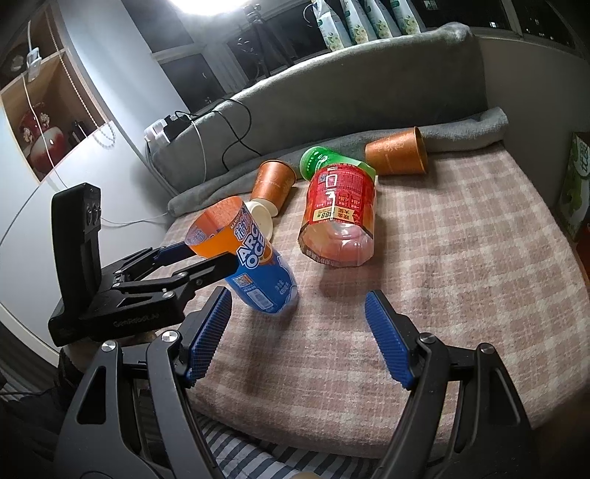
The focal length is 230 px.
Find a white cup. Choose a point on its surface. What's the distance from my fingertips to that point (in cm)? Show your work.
Where the fingertips would meet: at (298, 295), depth ≈ 12.9 cm
White cup: at (259, 212), depth ≈ 32.4 cm
Ahead = object depth - fingertip depth = 32.4 - 12.9 = 19.5 cm
Right of the fingertips ≈ -5.5 cm
Down from the fingertips ≈ -6.7 cm
Distance = sqrt(ahead^2 + right^2 + down^2) = sqrt(19.5^2 + (-5.5)^2 + (-6.7)^2) = 21.3 cm
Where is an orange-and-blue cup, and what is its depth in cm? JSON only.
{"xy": [263, 280], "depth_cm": 20.5}
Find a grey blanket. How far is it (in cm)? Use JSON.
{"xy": [445, 135], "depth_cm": 27.1}
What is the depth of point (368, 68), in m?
0.288
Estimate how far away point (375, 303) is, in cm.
10.2
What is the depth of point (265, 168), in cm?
38.6
